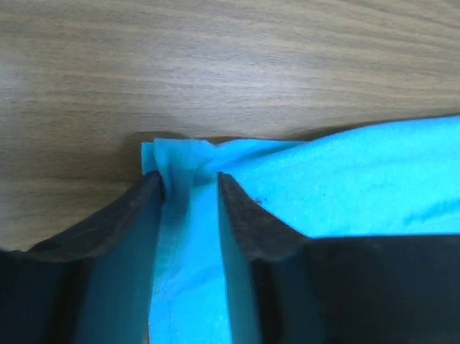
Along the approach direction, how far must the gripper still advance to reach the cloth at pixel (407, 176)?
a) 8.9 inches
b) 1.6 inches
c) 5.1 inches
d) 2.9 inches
b
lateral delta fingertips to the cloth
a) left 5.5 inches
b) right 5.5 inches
b
